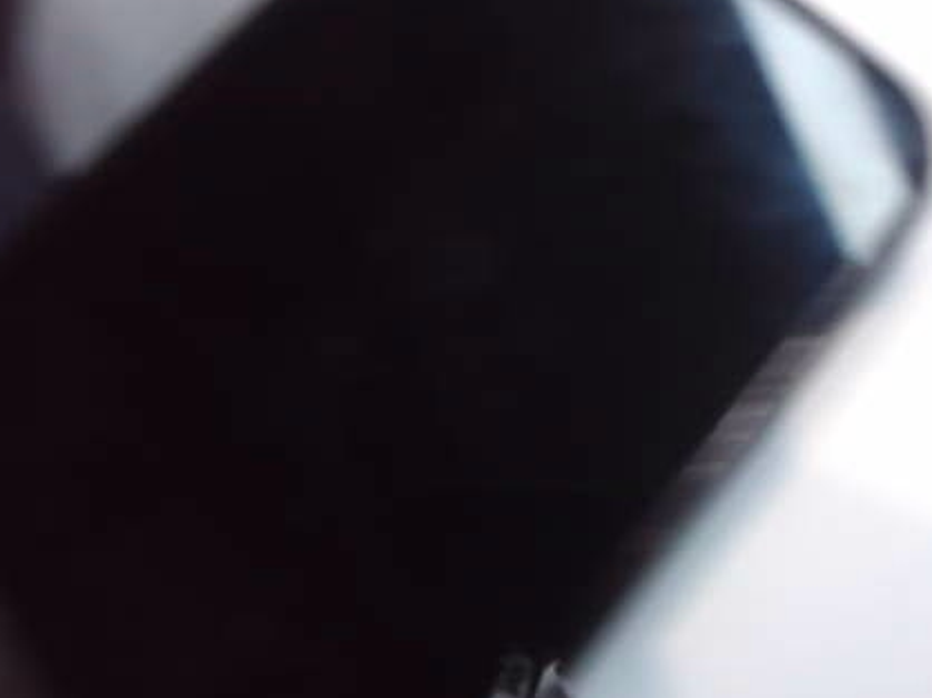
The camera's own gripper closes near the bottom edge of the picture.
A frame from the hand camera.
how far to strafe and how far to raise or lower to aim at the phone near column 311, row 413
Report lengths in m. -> 0.028 to the left, 0.008 up
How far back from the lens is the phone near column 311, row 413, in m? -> 0.119
